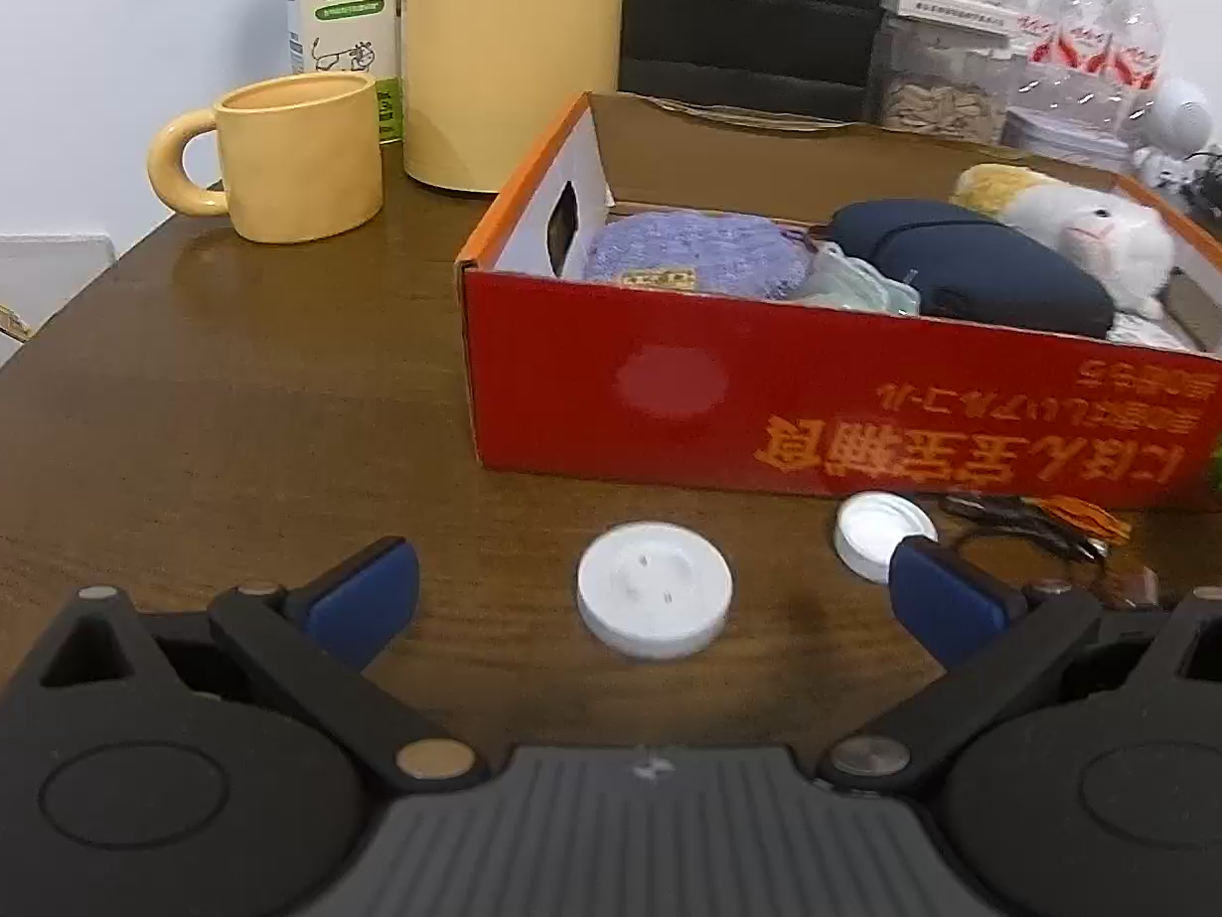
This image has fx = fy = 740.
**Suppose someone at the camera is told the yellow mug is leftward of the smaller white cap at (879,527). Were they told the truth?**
Yes

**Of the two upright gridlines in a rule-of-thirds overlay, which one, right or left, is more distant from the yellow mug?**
Right

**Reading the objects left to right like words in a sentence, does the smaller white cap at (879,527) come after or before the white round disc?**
After

